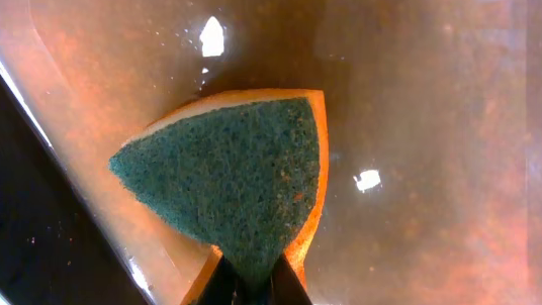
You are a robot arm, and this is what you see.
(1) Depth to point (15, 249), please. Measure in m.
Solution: 0.098
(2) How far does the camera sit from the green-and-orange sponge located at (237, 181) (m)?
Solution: 0.079
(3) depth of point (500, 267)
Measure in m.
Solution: 0.137
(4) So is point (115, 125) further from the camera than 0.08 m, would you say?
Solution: Yep.
